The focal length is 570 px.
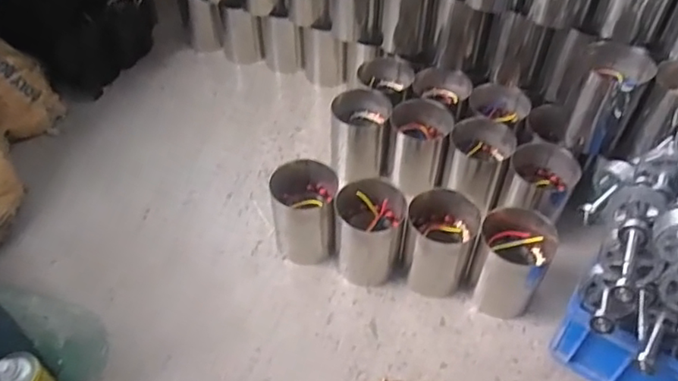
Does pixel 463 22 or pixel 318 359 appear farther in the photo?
pixel 463 22

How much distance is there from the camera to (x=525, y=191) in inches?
40.25

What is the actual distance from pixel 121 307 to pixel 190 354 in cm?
15.6

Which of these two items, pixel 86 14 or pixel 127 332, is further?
pixel 86 14

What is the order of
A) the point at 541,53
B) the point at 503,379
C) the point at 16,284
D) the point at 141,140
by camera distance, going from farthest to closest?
1. the point at 141,140
2. the point at 541,53
3. the point at 16,284
4. the point at 503,379

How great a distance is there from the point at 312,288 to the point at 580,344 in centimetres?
44.7

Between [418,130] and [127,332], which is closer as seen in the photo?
[127,332]

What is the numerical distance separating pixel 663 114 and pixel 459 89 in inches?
15.23

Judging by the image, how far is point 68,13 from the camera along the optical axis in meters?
1.29

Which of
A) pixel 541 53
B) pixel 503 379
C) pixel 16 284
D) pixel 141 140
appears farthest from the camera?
pixel 141 140

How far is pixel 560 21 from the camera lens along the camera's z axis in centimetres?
103.3

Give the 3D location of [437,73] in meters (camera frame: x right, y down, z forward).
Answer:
(0.212, -0.253, 1.220)

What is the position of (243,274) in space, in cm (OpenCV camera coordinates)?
(-17.3, 15.3, 103.0)

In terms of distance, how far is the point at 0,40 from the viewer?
4.105ft

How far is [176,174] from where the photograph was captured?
1.18 m

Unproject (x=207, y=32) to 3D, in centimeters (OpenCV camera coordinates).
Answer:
(-33.8, -40.6, 145.4)

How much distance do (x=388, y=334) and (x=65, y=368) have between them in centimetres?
52.5

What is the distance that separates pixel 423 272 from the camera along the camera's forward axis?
994mm

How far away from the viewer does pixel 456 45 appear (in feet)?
3.86

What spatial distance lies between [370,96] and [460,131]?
19.0 cm

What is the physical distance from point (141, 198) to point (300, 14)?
55.3 cm

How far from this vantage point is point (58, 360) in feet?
2.99

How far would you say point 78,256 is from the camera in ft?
3.37
